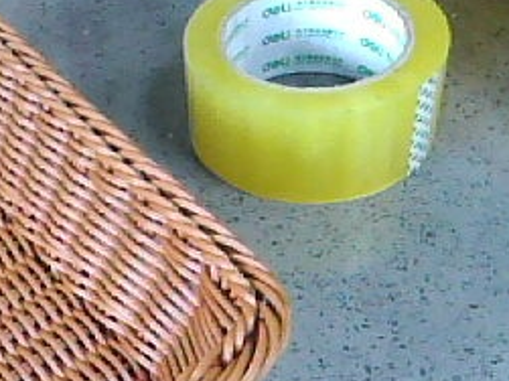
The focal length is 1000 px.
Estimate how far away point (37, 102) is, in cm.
38.0
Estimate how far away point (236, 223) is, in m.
0.405
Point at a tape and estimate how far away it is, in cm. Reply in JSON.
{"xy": [357, 29], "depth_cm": 44.0}
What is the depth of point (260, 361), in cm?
28.0
